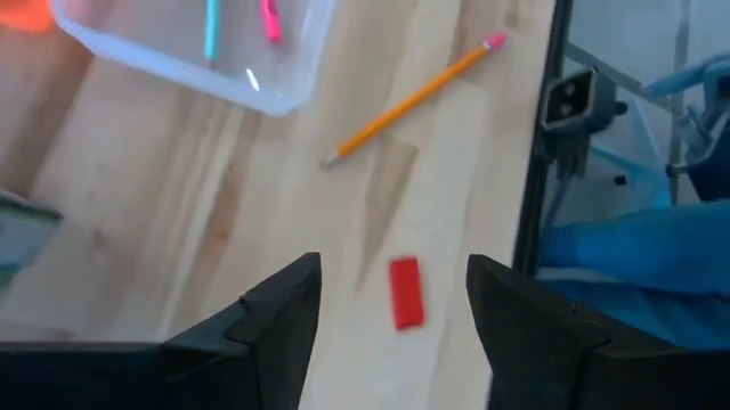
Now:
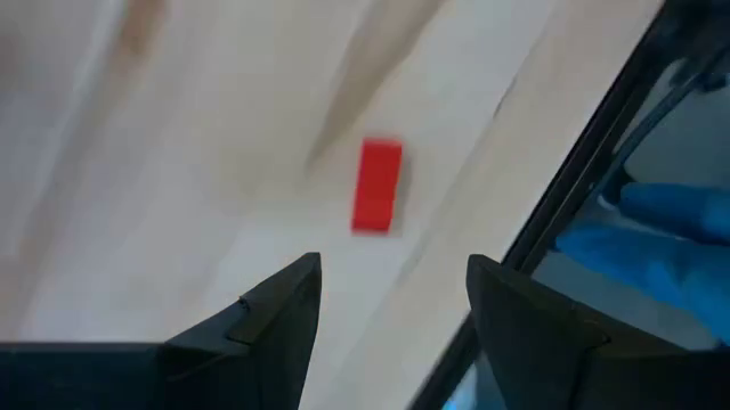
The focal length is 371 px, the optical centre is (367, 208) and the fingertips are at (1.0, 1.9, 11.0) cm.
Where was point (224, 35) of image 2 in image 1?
[284, 212]
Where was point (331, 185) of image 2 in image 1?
[375, 298]
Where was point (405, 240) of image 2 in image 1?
[435, 328]
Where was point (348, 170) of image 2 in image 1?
[383, 285]
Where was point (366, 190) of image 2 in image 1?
[399, 296]
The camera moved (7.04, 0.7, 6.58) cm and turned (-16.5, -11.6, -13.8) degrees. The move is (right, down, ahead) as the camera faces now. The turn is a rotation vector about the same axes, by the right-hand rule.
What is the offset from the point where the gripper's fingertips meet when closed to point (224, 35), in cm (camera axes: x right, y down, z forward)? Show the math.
In image 1: (284, 212)
Lens distortion: small
With the camera's turn undone = (284, 212) rotated by (16.5, 11.6, 13.8) degrees = (373, 93)
Parallax in x = 373 - 224 = 149 px
Pixels from centre = 373 - 367 = 6 px
Depth = (focal length * move right - pixels from centre * move ahead) / parallax = (371 * 7.04 - 6 * 6.58) / 149 = (2611.84 - 39.48) / 149 = 2572.36 / 149 = 17.3 cm
Right of the camera = (x - centre x) * depth / focal length = (224 - 367) * 17.3 / 371 = -6.7 cm
Down from the camera = (y - centre y) * depth / focal length = (35 - 208) * 17.3 / 371 = -8.1 cm
Offset = (right, down, depth) - fingertips = (-6.7, -8.1, 17.3) - (1.0, 1.9, 11.0) = (-7.7, -10.0, 6.3) cm
Would closing now pinch that exact spot? no
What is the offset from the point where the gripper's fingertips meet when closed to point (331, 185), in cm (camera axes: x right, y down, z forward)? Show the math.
In image 1: (375, 298)
Lens distortion: small
With the camera's turn undone = (375, 298) rotated by (16.5, 11.6, 13.8) degrees = (441, 199)
Parallax in x = 441 - 331 = 110 px
Pixels from centre = 441 - 367 = 74 px
Depth = (focal length * move right - pixels from centre * move ahead) / parallax = (371 * 7.04 - 74 * 6.58) / 110 = (2611.84 - 486.92) / 110 = 2124.92 / 110 = 19.3 cm
Right of the camera = (x - centre x) * depth / focal length = (331 - 367) * 19.3 / 371 = -1.9 cm
Down from the camera = (y - centre y) * depth / focal length = (185 - 208) * 19.3 / 371 = -1.2 cm
Offset = (right, down, depth) - fingertips = (-1.9, -1.2, 19.3) - (1.0, 1.9, 11.0) = (-2.9, -3.1, 8.3) cm
Would closing now pinch that exact spot? no
